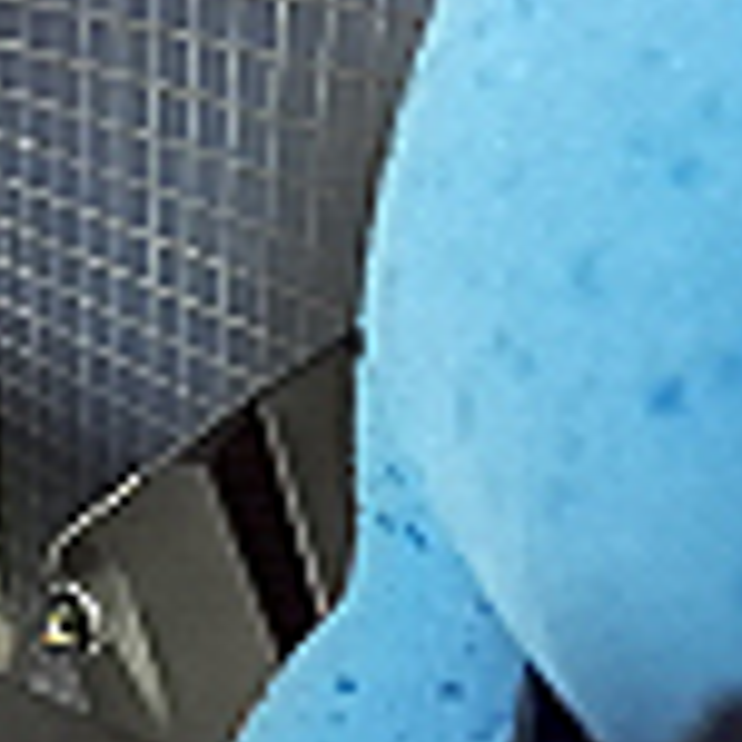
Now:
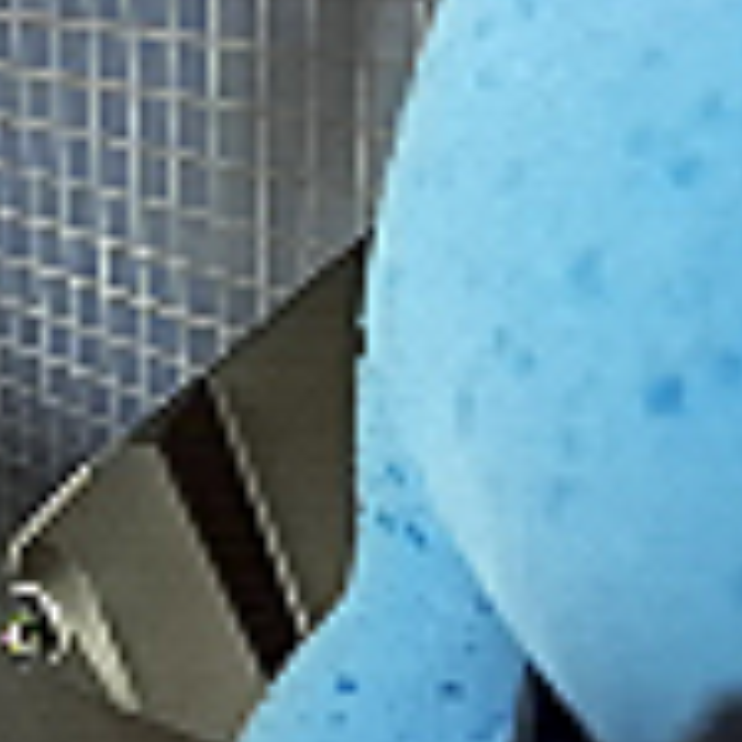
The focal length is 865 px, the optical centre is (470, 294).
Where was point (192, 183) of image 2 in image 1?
[244, 191]
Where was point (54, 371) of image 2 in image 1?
[96, 359]
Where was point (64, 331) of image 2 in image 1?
[106, 321]
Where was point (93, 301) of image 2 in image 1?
[133, 294]
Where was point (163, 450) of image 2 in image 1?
[213, 471]
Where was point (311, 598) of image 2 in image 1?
hidden
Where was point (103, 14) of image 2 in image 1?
[169, 20]
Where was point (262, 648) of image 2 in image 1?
hidden
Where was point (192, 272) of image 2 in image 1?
[237, 277]
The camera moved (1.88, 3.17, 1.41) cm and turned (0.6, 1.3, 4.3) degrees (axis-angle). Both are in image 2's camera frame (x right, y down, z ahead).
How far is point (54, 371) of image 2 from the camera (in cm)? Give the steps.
Match in image 1: (96, 359)
Lens distortion: small
With the camera's turn undone = (96, 359) rotated by (-0.6, -1.3, -4.3) degrees = (78, 398)
Shift in y = 398 − 371 = 27 px
Pixels from centre = 398 − 294 = 104 px
Depth = (focal length × move down − pixels from centre × move ahead) / shift = (865 × 3.17 − 104 × 1.41) / 27 = (2742.05 − 146.64) / 27 = 2595.41 / 27 = 96.1 cm
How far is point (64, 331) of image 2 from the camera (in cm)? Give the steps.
Match in image 1: (106, 321)
Lens distortion: small
With the camera's turn undone = (106, 321) rotated by (-0.6, -1.3, -4.3) degrees = (86, 359)
Shift in y = 359 − 331 = 28 px
Pixels from centre = 359 − 294 = 65 px
Depth = (focal length × move down − pixels from centre × move ahead) / shift = (865 × 3.17 − 65 × 1.41) / 28 = (2742.05 − 91.65) / 28 = 2650.4 / 28 = 94.7 cm
